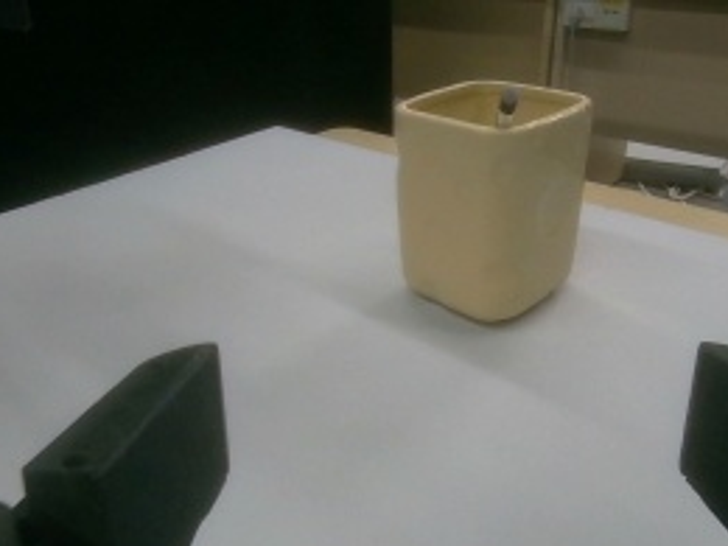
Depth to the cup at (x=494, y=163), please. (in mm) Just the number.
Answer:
283
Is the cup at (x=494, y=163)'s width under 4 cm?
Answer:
no
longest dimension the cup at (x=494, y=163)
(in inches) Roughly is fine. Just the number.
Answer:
6
